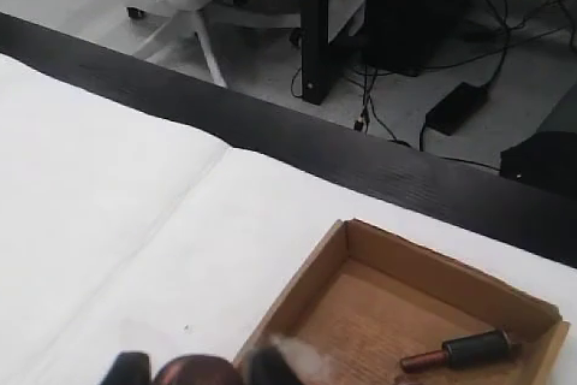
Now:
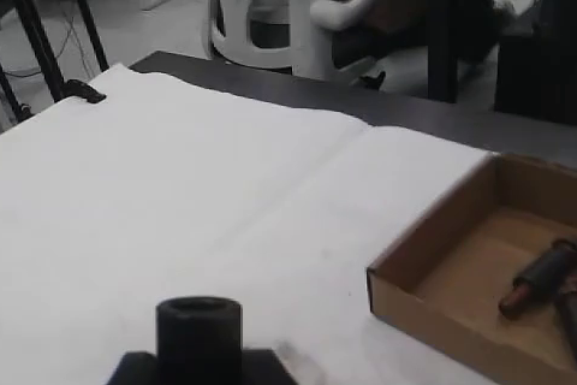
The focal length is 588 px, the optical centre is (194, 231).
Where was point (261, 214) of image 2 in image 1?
[122, 271]
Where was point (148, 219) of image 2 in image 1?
[1, 278]
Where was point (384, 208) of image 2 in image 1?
[242, 263]
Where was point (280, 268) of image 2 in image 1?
[143, 347]
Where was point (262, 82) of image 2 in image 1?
[118, 72]
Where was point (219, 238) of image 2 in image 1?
[79, 306]
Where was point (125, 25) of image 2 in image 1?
out of view
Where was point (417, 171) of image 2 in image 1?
[275, 212]
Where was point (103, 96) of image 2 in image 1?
out of view
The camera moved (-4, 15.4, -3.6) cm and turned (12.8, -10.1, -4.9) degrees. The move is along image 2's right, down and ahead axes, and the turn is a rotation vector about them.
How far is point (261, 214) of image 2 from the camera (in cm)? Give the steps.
Match in image 1: (122, 271)
Lens distortion: small
Without the rotation = (122, 271) rotated by (-12.8, 10.1, 4.9) degrees = (217, 405)
Parallax in y = 405 − 214 = 191 px
Pixels from centre = 405 − 231 = 174 px
Depth = (focal length × move down − pixels from centre × move ahead) / parallax = (588 × 15.4 − 174 × (-3.6)) / 191 = (9055.2 − (-626.4)) / 191 = 9681.6 / 191 = 50.7 cm
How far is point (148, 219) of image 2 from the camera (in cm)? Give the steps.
Match in image 1: (1, 278)
Lens distortion: small
Without the rotation = (1, 278) rotated by (-12.8, 10.1, 4.9) degrees = (97, 398)
Parallax in y = 398 − 219 = 179 px
Pixels from centre = 398 − 231 = 167 px
Depth = (focal length × move down − pixels from centre × move ahead) / parallax = (588 × 15.4 − 167 × (-3.6)) / 179 = (9055.2 − (-601.2)) / 179 = 9656.4 / 179 = 53.9 cm
